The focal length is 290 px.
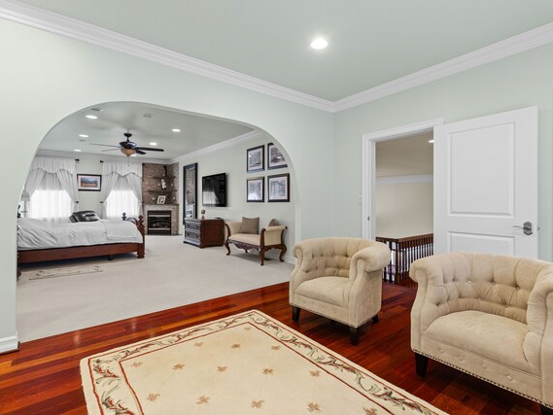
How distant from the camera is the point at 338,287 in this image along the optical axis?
2558 mm

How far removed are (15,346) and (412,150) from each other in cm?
768

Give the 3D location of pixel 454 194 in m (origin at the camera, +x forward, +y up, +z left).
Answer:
(3.22, 0.14, -2.01)

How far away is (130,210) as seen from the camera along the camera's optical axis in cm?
988

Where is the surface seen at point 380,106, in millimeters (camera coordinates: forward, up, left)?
(4112, 1452, -1497)

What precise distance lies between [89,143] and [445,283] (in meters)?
8.70

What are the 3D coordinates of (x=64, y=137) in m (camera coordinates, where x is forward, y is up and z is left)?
(6.99, 1.69, 5.12)

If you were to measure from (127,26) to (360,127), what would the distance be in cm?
319

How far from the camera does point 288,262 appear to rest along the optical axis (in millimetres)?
5604

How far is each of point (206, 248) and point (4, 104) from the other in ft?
18.0

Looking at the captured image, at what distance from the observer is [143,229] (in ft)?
20.9

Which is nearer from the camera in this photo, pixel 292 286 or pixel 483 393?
pixel 483 393

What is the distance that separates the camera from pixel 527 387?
4.90 ft

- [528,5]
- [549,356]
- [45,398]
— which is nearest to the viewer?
[549,356]

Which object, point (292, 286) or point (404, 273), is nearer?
point (292, 286)

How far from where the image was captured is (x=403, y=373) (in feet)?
6.52

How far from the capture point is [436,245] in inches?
132

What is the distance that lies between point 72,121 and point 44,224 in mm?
2041

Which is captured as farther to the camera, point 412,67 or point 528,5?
point 412,67

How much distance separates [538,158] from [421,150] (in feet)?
15.1

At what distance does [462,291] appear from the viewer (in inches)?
81.7

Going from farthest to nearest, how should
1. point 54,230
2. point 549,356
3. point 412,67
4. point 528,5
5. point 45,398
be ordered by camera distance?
point 54,230
point 412,67
point 528,5
point 45,398
point 549,356

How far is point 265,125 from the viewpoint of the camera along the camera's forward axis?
4.01 metres
